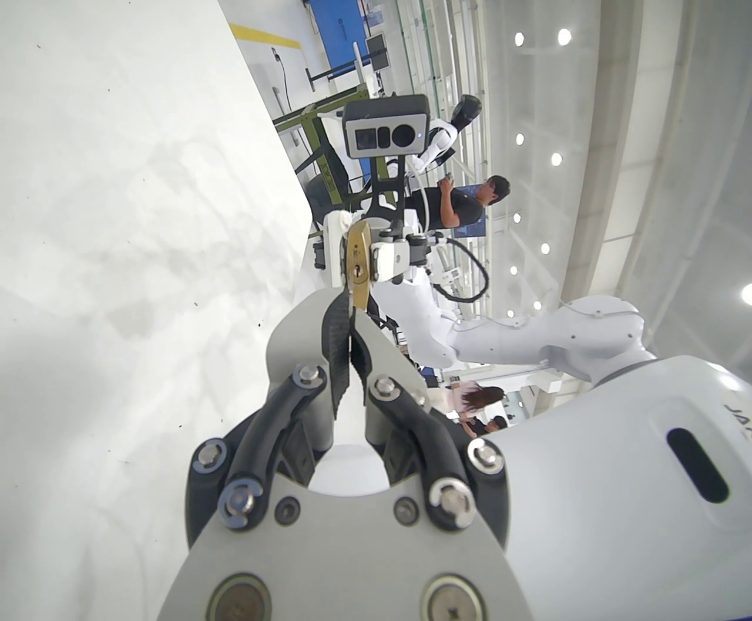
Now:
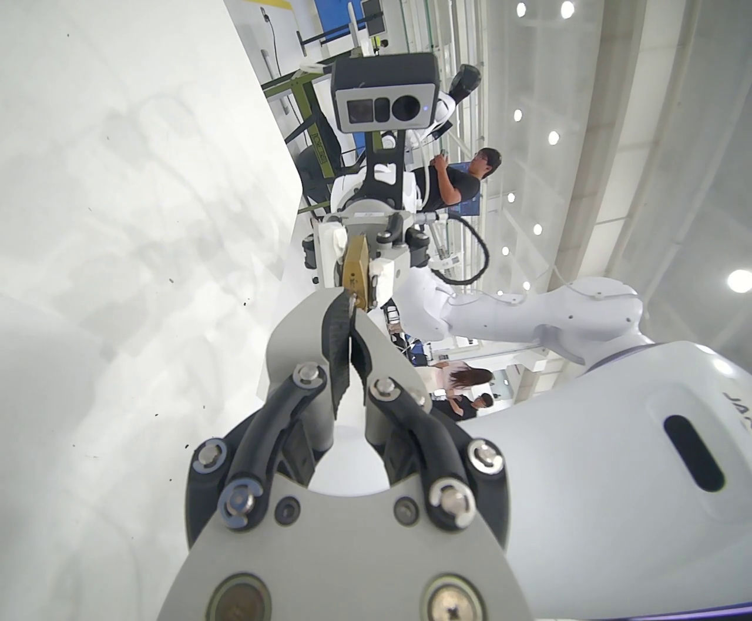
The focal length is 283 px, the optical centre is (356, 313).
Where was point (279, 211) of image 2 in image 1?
[289, 237]
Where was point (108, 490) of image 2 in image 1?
[121, 491]
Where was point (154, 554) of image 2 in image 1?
[161, 558]
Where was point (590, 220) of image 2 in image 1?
[598, 238]
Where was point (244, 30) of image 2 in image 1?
[256, 69]
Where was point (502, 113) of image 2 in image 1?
[504, 138]
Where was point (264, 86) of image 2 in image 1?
[275, 121]
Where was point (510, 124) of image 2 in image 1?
[512, 148]
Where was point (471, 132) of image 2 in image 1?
[474, 157]
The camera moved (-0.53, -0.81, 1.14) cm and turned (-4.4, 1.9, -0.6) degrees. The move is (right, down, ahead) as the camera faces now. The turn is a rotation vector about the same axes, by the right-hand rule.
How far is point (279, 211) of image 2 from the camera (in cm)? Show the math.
Same point in image 1: (289, 237)
Lens distortion: small
With the camera's turn undone = (289, 237) rotated by (4.4, -1.9, 0.6) degrees = (278, 212)
Shift in x = 278 - 279 = -1 px, too small to triangulate
Depth: about 44.6 cm
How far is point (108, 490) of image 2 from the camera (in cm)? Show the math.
Same point in image 1: (121, 491)
Lens distortion: too large to triangulate
Depth: about 14.3 cm
